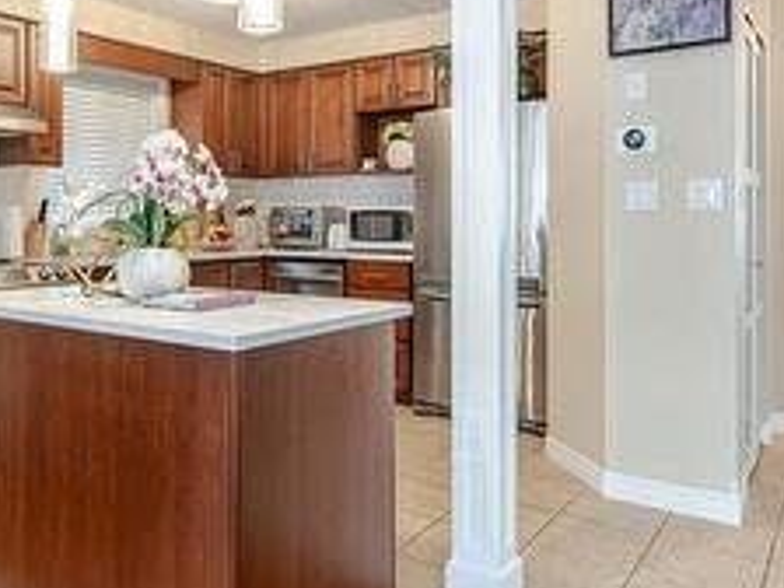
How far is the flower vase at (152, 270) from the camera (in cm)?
204.7
